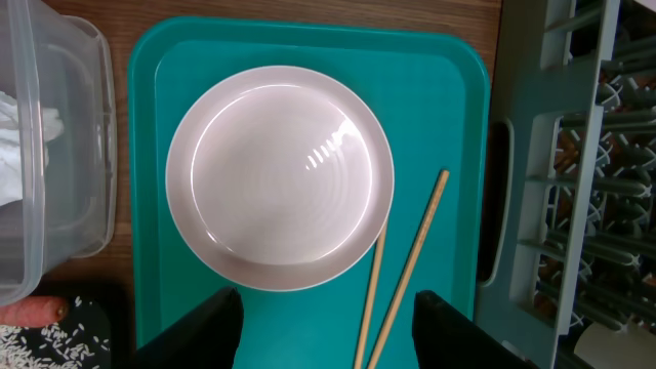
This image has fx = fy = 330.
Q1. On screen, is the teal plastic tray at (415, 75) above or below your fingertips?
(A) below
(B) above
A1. (B)

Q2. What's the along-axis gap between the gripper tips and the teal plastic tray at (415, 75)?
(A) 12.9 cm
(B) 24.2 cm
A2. (B)

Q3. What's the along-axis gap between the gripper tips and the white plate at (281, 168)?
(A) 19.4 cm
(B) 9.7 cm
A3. (A)

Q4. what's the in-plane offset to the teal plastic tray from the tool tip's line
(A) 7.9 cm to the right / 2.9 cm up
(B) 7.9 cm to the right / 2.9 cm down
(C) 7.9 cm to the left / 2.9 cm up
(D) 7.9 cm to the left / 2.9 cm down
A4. (A)

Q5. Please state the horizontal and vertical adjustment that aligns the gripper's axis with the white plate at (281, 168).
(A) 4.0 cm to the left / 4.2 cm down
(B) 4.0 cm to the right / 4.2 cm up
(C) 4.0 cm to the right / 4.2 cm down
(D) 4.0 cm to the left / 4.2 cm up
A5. (A)

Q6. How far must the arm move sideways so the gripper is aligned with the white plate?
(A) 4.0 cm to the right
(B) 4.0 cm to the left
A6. (B)

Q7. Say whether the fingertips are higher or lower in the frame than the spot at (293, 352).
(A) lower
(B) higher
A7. (B)

